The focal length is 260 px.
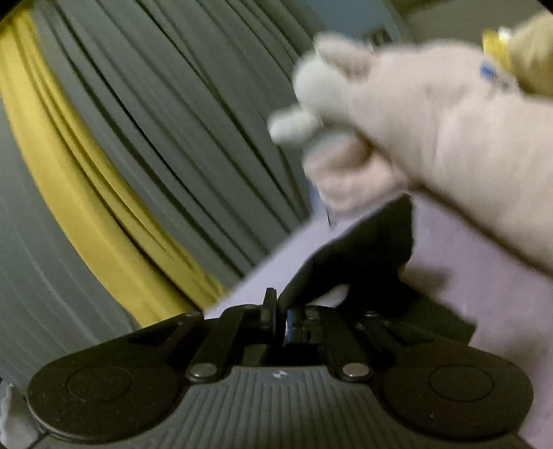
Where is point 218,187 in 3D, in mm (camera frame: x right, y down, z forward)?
(-277, -207, 1117)

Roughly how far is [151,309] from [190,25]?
137.8 cm

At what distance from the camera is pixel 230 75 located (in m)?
1.055

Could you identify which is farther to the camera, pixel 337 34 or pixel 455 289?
pixel 337 34

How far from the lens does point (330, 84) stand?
269mm

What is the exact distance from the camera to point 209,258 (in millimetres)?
1126

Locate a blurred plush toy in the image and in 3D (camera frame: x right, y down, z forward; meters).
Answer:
[397, 121], at (0.117, -0.113, 0.220)

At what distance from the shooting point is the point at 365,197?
0.384 m

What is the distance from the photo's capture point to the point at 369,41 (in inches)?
42.33

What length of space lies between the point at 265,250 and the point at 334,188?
0.871 metres

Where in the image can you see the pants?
[363, 259]

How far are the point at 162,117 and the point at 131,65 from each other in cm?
34.8

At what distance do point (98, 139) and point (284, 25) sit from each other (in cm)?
118.2

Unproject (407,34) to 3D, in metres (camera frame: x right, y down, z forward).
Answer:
(0.638, -1.001, 0.867)

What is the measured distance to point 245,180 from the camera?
46.24 inches

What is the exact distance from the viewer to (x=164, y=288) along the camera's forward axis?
99.4 cm

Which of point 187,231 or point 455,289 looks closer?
point 455,289

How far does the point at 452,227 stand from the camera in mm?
246
